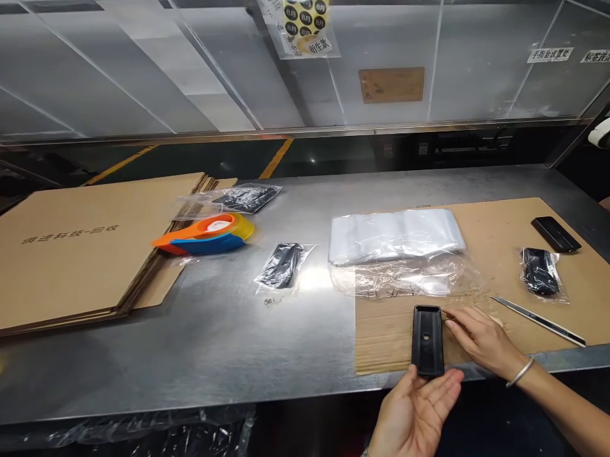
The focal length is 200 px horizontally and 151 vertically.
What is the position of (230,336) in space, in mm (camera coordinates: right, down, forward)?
(-117, 255, 453)

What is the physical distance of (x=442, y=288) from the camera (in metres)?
0.32

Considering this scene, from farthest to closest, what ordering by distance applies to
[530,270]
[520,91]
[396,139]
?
1. [396,139]
2. [520,91]
3. [530,270]

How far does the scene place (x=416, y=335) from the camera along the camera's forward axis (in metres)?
0.29

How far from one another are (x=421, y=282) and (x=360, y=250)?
158 millimetres

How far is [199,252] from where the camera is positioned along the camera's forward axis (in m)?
0.65

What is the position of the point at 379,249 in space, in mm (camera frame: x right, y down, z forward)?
(150, 62, 414)

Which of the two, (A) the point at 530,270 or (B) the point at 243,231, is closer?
(A) the point at 530,270

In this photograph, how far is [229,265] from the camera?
23.14 inches

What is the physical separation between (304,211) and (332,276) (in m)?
0.28

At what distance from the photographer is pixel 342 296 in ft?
1.35

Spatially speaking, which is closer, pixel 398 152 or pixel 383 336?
pixel 383 336

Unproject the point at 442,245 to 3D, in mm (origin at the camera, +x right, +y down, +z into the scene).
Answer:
(274, 51, 357)

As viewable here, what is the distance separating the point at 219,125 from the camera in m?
0.64

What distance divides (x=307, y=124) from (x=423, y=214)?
1.423ft

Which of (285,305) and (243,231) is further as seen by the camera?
(243,231)

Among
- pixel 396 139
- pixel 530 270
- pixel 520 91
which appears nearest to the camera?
pixel 530 270

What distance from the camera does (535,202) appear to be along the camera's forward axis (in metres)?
0.35

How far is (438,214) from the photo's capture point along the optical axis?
1.378 feet

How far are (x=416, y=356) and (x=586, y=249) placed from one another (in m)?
0.48

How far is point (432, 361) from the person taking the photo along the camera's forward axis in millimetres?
262

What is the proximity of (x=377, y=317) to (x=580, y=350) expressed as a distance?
1.141 feet

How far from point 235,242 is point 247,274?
112mm
